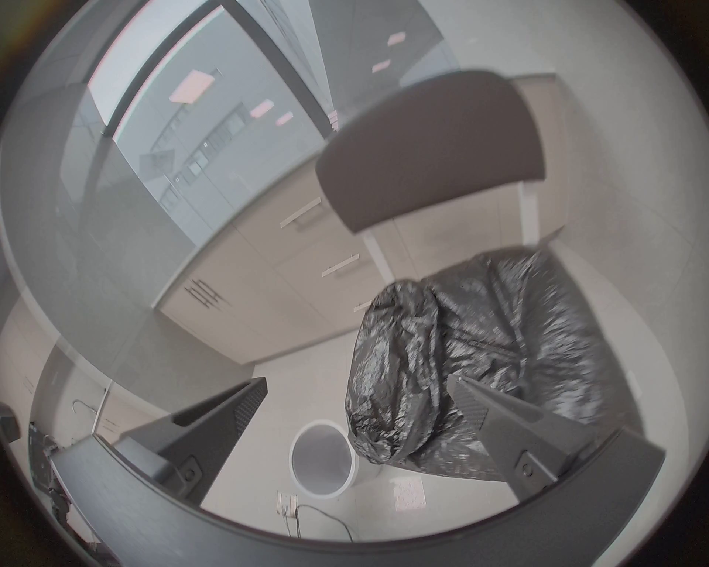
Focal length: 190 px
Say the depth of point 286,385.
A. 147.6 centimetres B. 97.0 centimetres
B
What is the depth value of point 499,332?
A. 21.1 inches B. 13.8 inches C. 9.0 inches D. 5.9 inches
C
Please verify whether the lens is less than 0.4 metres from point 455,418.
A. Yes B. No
A
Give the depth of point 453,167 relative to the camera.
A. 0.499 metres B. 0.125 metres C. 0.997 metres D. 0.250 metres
D
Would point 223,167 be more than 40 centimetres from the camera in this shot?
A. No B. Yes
B
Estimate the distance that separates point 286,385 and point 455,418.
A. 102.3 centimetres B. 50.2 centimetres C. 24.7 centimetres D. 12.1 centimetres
A
